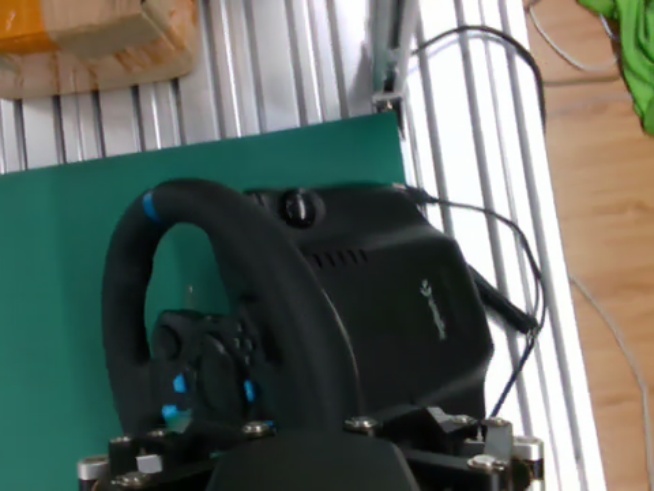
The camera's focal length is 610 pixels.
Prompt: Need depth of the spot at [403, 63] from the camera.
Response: The depth is 48.4 centimetres.

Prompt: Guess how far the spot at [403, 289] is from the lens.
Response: Close to 46.4 centimetres.

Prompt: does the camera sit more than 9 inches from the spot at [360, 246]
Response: Yes.

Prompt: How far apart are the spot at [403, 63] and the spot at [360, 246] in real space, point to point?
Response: Roughly 14.8 centimetres in a straight line.

